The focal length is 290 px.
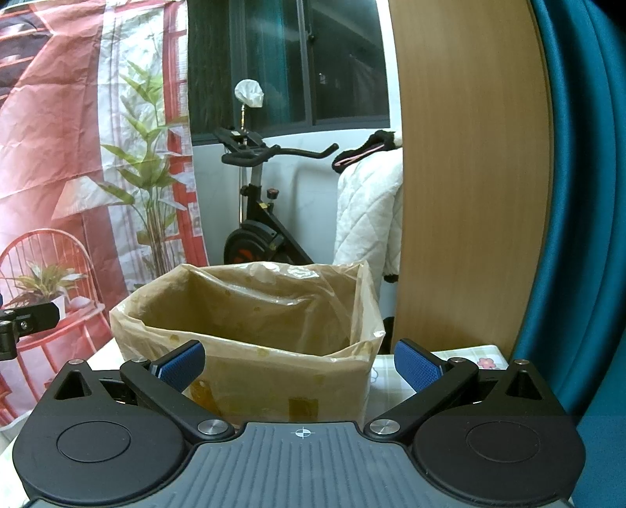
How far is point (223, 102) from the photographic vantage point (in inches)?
61.58

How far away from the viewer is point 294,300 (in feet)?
1.414

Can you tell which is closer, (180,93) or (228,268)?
(228,268)

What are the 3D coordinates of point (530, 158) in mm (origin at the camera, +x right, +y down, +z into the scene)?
(410, -202, 373)

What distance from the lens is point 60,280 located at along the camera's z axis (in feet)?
2.456

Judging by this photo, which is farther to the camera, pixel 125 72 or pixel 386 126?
pixel 386 126

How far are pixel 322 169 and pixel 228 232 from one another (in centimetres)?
66.9

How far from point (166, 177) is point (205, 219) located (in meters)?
0.556

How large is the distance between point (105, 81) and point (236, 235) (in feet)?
3.124

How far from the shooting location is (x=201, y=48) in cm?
133.1

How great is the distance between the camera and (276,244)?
1.270 meters

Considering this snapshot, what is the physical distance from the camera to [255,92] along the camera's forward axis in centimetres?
145.5

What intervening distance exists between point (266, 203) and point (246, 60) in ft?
3.482

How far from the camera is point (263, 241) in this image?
1.291 meters

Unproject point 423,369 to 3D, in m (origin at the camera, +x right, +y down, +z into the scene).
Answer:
(0.046, 0.037, 0.100)

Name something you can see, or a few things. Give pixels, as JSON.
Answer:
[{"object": "lined box", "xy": [250, 340]}]

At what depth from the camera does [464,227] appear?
0.508 m
